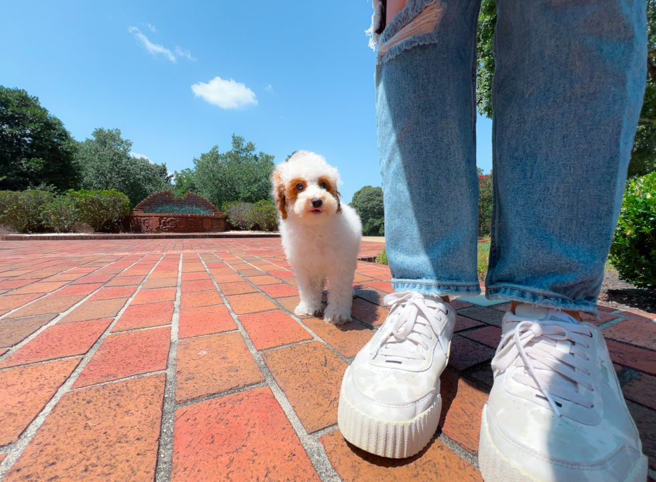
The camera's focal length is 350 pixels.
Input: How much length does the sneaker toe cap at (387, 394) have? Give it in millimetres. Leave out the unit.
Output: 88
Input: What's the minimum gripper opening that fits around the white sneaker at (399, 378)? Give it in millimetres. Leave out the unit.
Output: 95
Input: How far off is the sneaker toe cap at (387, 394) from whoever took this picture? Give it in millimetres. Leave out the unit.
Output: 334
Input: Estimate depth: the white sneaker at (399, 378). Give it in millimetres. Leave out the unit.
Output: 354
